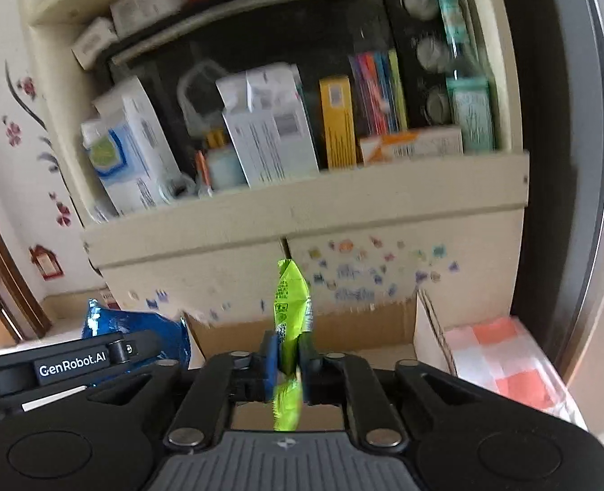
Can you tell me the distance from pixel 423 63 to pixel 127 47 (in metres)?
0.356

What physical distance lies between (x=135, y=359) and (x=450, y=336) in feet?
1.151

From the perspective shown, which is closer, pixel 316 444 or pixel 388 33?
pixel 316 444

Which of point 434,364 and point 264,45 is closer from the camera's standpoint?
point 434,364

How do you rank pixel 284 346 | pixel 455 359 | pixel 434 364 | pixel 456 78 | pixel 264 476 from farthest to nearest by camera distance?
pixel 455 359 > pixel 456 78 > pixel 434 364 > pixel 284 346 > pixel 264 476

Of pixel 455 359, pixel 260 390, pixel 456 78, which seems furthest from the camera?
pixel 455 359

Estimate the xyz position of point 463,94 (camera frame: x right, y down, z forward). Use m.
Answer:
(0.169, -0.159, 0.294)

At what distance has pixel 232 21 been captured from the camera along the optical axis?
0.321 m

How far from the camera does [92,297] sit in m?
1.076

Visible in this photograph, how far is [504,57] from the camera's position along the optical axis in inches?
9.64

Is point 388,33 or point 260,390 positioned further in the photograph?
point 388,33

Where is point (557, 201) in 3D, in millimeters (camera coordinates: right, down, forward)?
(324, -60, 330)

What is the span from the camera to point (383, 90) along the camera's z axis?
0.335m

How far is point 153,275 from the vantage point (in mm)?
388

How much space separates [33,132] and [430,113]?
113.8 centimetres

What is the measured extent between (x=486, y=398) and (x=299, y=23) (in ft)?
1.262

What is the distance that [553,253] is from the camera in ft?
1.167

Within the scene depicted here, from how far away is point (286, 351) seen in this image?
0.120m

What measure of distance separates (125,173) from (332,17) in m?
0.301

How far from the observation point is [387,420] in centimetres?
6.0

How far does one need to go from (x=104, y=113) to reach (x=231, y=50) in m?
0.183

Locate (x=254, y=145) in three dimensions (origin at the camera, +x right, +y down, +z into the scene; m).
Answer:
(-0.044, -0.096, 0.307)

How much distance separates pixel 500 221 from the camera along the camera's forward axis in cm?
31.0
